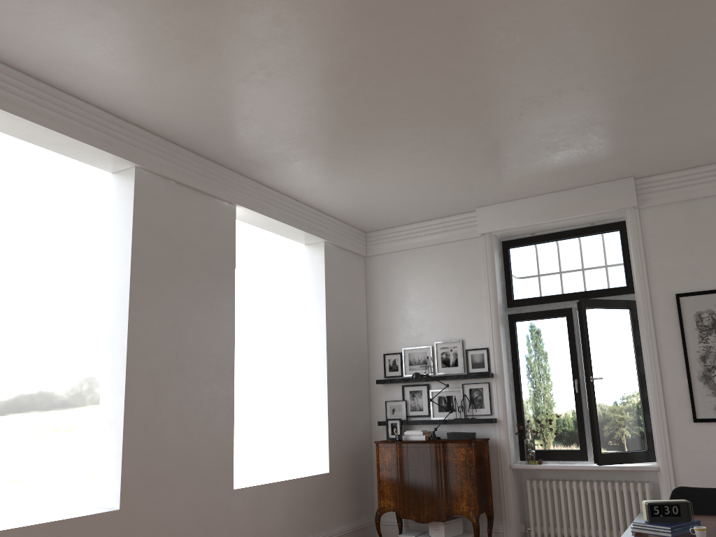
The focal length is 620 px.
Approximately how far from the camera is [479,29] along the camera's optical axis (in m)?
4.11

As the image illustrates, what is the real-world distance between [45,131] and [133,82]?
0.75 meters

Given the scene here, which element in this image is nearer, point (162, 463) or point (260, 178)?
point (162, 463)

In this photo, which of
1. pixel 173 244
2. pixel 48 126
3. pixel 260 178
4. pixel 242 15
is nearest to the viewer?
pixel 242 15

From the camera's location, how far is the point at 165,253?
5441 mm

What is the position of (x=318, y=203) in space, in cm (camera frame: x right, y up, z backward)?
(-47, 93, -739)

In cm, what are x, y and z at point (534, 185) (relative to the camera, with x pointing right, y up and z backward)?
(200, 109, -703)

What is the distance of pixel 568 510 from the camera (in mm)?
6846

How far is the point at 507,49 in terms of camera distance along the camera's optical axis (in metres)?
4.36

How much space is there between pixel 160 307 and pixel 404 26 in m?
3.02

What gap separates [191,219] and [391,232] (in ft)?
10.9

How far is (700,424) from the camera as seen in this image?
20.5 feet

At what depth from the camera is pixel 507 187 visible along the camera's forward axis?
706cm

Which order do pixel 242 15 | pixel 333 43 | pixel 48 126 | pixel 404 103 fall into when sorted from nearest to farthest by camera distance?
pixel 242 15
pixel 333 43
pixel 48 126
pixel 404 103

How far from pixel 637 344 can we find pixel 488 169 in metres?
2.56

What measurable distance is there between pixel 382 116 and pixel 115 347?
2.92 meters

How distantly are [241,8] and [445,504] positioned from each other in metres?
5.31

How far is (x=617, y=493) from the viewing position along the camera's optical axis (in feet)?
21.7

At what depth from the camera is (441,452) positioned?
686 centimetres

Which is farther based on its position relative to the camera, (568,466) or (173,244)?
(568,466)

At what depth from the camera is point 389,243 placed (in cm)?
839

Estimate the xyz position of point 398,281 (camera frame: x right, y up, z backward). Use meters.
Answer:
(0.55, 0.01, -8.26)

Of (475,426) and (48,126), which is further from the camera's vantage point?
(475,426)
